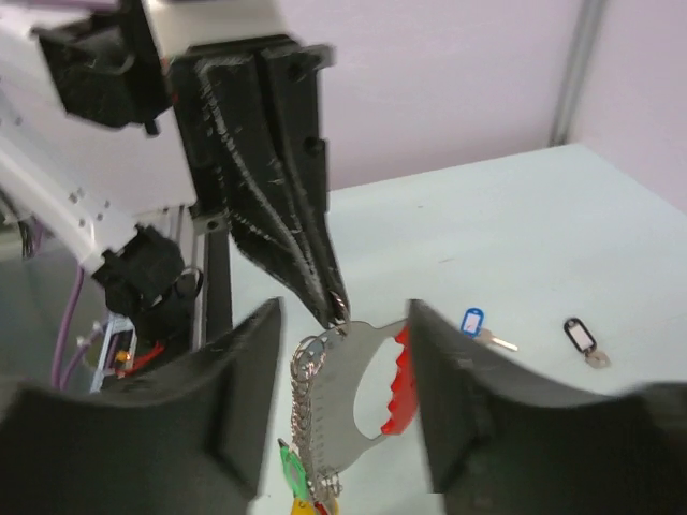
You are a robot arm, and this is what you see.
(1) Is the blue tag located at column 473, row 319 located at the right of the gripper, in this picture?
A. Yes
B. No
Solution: A. Yes
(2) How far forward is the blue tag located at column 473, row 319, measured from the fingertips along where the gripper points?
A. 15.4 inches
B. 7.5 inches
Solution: B. 7.5 inches
